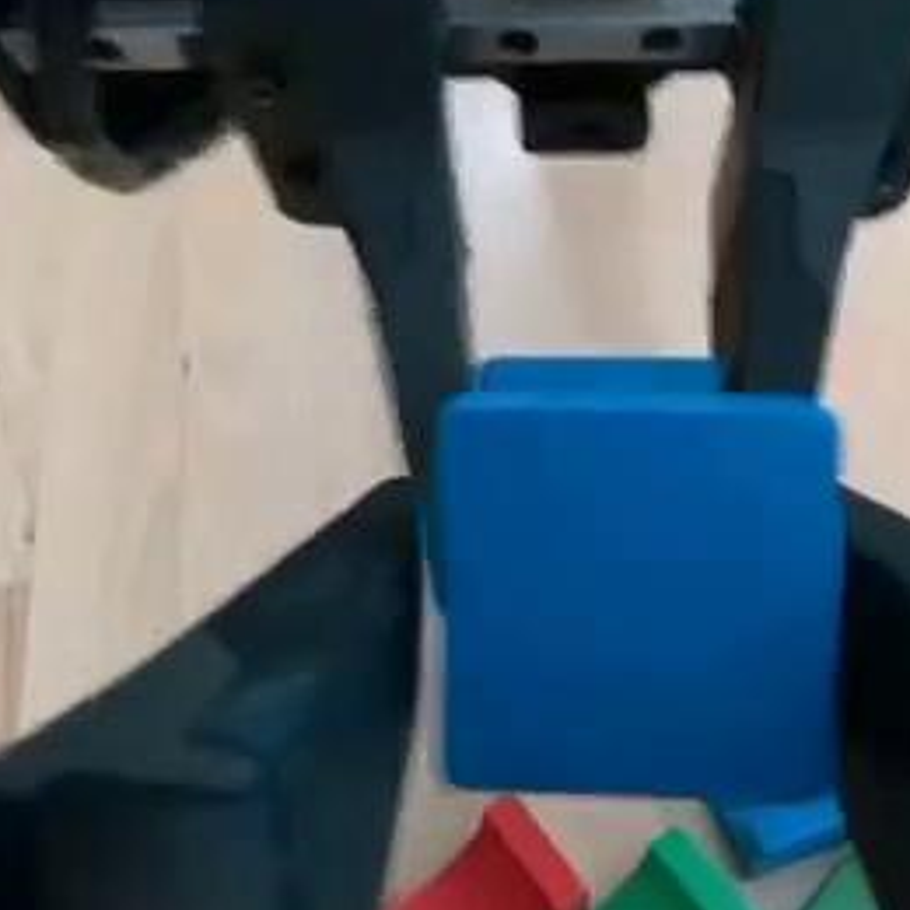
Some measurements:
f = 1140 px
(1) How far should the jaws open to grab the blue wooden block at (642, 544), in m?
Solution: 0.030 meters wide.
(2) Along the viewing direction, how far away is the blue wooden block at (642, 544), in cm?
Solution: The blue wooden block at (642, 544) sits about 8.7 centimeters away.
